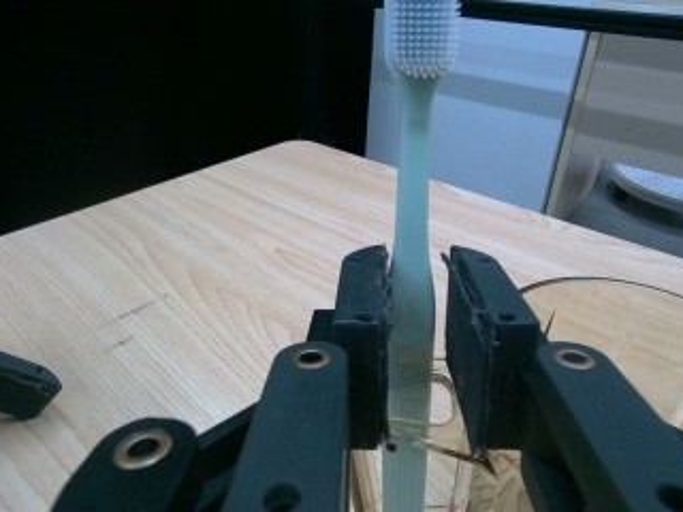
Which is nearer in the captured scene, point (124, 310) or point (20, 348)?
point (20, 348)

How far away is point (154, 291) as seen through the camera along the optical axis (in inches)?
11.53

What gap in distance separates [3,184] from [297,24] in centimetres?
85.7

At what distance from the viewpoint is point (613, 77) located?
47.10 inches

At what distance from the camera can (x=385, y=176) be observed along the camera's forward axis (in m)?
0.452

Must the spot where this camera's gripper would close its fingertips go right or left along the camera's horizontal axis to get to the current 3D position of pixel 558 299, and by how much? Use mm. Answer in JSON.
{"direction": "right", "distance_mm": 45}

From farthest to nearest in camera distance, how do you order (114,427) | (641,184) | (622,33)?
(641,184)
(622,33)
(114,427)

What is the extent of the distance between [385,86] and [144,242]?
1.433 metres

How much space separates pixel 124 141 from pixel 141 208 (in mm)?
1087

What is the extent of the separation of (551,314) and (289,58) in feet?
5.370

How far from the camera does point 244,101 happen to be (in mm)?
1574

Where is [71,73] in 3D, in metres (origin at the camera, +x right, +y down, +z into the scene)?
(-0.656, -0.447, 1.179)

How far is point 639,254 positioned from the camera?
0.329 metres

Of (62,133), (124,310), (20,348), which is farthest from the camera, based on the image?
(62,133)

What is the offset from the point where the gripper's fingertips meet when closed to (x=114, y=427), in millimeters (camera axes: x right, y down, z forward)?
(-116, 69, 98)

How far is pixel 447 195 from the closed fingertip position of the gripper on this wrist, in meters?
0.320

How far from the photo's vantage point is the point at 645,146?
3.992 feet

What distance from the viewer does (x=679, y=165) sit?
1182 mm

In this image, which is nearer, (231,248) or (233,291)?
(233,291)

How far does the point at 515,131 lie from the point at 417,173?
146.7 cm

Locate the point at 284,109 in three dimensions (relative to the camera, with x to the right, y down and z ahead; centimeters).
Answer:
(-20.0, -52.9, 169.5)

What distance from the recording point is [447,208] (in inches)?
15.47

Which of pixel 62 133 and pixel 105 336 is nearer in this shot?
pixel 105 336

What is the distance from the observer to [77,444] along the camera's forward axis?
0.665 ft

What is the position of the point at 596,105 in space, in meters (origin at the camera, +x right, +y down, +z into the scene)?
(0.719, -0.425, 1.250)

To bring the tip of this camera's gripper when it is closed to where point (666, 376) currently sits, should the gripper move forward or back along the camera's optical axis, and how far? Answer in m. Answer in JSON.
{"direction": "forward", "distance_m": 0.018}

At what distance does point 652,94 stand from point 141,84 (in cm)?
137.3
